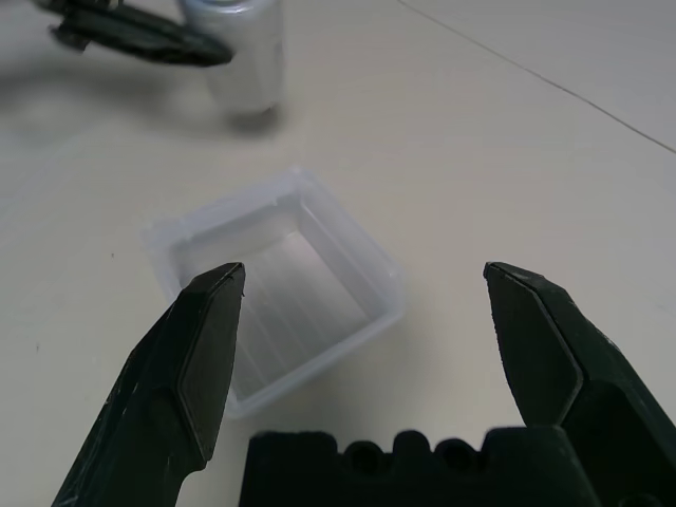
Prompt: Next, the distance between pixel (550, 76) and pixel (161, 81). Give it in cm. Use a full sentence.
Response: The straight-line distance between pixel (550, 76) and pixel (161, 81) is 39.8 centimeters.

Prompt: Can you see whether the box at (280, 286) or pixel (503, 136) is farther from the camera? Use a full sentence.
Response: Of the box at (280, 286) and pixel (503, 136), the one with the larger depth is pixel (503, 136).

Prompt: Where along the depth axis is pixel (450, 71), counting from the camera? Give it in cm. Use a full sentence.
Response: Pixel (450, 71) sits 43.5 centimeters from the camera.

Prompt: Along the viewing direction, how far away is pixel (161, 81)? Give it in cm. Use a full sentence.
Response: From the look of it, pixel (161, 81) is 40.2 centimeters from the camera.

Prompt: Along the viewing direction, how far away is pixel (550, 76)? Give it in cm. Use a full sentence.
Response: The picture puts pixel (550, 76) at a depth of 43.3 centimeters.

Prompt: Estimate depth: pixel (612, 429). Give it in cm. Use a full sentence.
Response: Seen from the camera, pixel (612, 429) lies at a depth of 7.2 centimeters.

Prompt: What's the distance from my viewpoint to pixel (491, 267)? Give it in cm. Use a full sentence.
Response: The camera depth at pixel (491, 267) is 11.4 centimeters.

